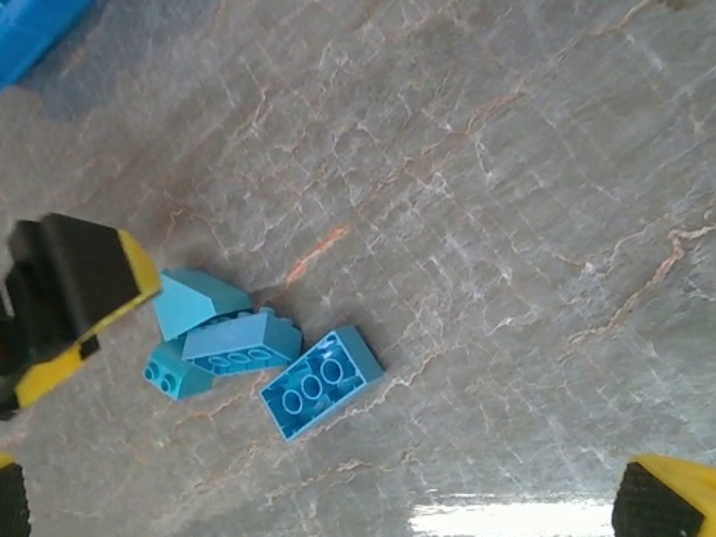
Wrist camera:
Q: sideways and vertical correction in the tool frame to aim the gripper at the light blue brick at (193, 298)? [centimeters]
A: left by 7.2 centimeters, then down by 10.1 centimeters
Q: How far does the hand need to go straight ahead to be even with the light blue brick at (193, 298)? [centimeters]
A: 23.1 centimeters
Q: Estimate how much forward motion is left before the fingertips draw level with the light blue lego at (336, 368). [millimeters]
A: 185 millimeters
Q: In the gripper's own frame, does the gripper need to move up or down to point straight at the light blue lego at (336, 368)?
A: down
